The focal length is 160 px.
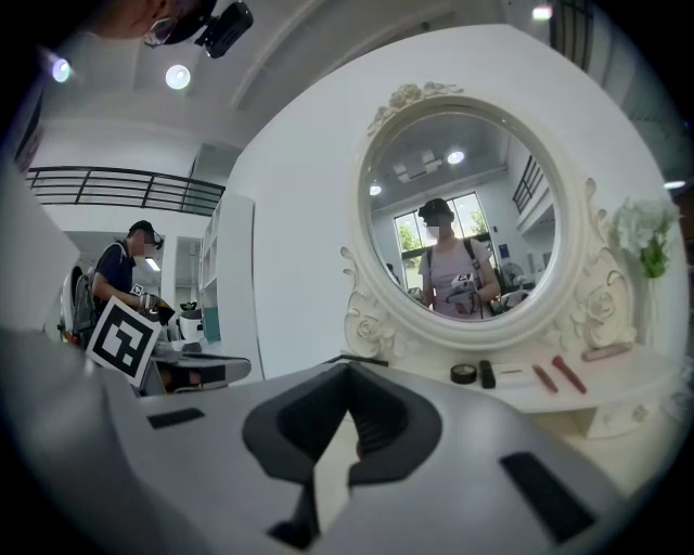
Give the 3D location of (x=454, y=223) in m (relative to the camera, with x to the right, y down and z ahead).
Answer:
(0.230, -0.117, 0.310)

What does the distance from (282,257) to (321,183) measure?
1.298ft

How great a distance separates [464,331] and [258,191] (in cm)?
149.3

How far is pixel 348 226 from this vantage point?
44.0cm

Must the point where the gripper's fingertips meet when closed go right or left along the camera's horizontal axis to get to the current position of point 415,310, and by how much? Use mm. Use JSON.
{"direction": "right", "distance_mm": 147}

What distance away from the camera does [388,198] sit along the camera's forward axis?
406 millimetres

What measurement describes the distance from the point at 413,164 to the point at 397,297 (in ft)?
1.14

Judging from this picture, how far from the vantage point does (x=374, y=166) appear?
42.7 cm

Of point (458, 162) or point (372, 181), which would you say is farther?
point (372, 181)

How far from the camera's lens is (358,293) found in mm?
422

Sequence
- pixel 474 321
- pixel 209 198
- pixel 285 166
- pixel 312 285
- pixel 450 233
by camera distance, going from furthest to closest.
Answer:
1. pixel 209 198
2. pixel 285 166
3. pixel 312 285
4. pixel 450 233
5. pixel 474 321

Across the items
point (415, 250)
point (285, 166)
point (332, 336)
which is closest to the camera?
point (415, 250)

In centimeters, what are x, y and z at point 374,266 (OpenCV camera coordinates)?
(6.3, -2.8, 39.1)

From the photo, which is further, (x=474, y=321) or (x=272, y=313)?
(x=272, y=313)

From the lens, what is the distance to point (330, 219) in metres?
0.55

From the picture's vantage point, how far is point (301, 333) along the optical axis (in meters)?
0.66

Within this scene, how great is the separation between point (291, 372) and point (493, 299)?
0.85 m

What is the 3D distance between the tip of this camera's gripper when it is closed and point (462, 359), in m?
0.30

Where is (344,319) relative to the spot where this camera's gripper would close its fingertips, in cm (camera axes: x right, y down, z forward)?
(-0.6, 7.5, 39.1)

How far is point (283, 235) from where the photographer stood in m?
0.78

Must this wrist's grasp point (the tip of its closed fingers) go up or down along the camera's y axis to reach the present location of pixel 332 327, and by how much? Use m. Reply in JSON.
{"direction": "down", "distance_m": 0.115}

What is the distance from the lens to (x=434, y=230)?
0.34 metres

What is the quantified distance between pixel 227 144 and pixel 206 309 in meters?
3.96

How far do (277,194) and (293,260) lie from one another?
48.7 centimetres

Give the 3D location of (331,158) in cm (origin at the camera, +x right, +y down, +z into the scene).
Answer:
(-6.8, -46.7, 55.8)

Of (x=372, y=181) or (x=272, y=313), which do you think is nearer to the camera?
(x=372, y=181)

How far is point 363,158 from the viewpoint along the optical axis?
1.358 feet
